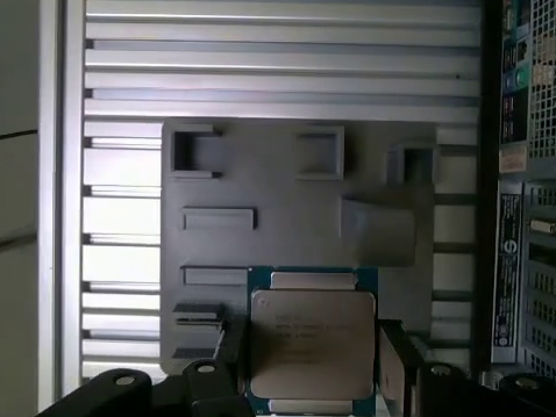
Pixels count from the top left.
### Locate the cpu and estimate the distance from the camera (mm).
column 313, row 343, 158 mm

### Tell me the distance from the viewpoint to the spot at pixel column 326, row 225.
Roughly 367 mm from the viewpoint.

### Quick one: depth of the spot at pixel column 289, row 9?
Estimated at 363 mm.

